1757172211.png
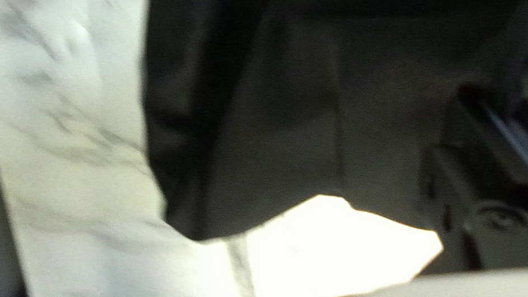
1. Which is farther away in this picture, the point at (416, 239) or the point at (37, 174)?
The point at (37, 174), by depth.
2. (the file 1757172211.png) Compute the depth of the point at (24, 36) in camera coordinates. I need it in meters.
About 0.362 m from the camera.
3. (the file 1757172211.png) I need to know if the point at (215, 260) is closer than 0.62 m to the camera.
yes
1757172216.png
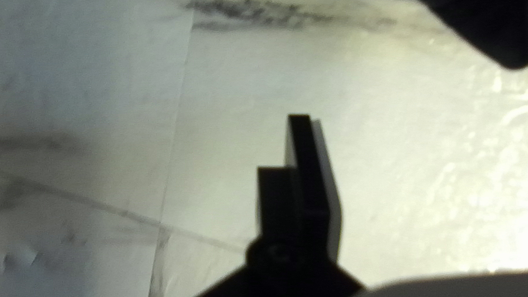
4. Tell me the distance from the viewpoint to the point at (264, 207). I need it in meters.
Close to 0.126 m.
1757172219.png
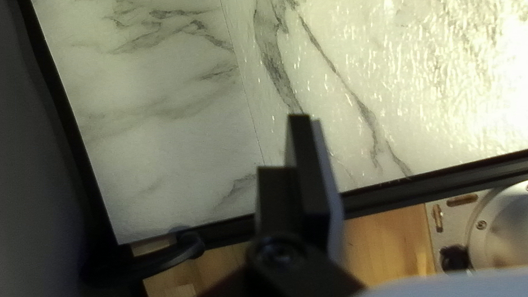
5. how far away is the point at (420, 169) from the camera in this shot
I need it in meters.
It's roughly 0.568 m from the lens.
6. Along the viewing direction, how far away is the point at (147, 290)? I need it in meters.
0.615 m from the camera.
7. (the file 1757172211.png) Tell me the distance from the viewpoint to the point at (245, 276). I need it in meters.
Roughly 0.399 m.
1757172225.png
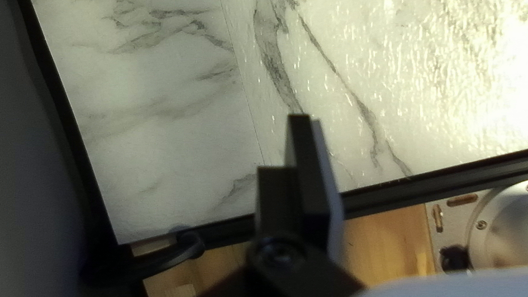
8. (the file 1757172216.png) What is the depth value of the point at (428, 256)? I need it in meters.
It's about 0.241 m away.
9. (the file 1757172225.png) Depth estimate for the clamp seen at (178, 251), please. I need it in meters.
The camera is 0.552 m from the clamp seen at (178, 251).
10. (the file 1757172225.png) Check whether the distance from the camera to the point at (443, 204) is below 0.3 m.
no
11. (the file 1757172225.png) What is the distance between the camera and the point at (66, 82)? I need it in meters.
The camera is 0.533 m from the point at (66, 82).
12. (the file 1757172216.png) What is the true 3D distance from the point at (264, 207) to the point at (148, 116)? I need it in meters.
My estimate is 0.123 m.
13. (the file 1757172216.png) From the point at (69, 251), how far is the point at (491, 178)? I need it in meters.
My estimate is 0.182 m.
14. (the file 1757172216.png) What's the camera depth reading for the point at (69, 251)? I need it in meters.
Close to 0.279 m.
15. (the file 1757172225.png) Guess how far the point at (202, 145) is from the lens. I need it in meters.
Looks like 0.556 m.
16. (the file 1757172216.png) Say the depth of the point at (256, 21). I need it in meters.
Its depth is about 0.212 m.
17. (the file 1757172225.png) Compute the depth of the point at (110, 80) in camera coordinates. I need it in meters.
Depth: 0.533 m.
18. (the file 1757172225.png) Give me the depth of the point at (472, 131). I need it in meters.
Close to 0.557 m.
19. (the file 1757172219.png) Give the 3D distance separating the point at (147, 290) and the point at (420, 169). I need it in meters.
They're about 0.292 m apart.
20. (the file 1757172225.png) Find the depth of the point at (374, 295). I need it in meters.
0.082 m, roughly.
